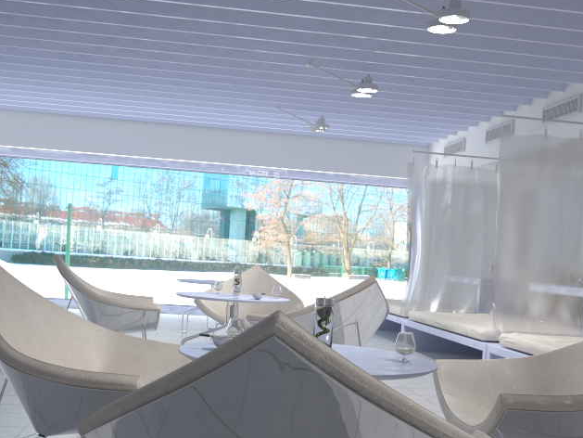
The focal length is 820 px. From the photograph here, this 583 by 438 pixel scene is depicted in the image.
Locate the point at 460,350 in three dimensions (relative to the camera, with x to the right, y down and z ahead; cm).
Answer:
(169, 131, 815)

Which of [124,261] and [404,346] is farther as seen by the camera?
[124,261]

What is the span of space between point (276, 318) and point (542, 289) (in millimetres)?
5140

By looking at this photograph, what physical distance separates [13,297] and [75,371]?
0.65 meters

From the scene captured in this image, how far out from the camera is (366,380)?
1282 millimetres

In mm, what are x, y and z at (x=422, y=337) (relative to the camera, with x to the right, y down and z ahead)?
(1298, 1174, 8102)

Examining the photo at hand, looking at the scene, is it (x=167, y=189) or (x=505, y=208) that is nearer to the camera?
(x=505, y=208)

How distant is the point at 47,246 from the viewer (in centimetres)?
1212

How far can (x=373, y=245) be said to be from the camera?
42.1ft

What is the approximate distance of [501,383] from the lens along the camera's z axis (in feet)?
10.6

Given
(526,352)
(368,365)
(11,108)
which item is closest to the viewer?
(368,365)

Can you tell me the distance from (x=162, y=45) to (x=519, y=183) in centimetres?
307

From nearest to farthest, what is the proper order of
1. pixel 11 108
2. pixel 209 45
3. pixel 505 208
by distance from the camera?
1. pixel 505 208
2. pixel 209 45
3. pixel 11 108

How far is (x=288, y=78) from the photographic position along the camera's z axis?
25.2ft

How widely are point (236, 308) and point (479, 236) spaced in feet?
10.9

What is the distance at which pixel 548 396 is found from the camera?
2467mm

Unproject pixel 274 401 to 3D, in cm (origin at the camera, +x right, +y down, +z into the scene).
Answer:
(-3, 29, 128)

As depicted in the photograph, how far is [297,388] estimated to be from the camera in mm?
1262

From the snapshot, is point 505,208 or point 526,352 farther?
point 505,208

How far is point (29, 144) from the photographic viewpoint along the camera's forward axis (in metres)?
10.4

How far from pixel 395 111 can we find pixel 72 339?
635cm

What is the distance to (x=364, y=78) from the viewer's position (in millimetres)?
6770

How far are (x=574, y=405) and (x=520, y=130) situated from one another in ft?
20.0
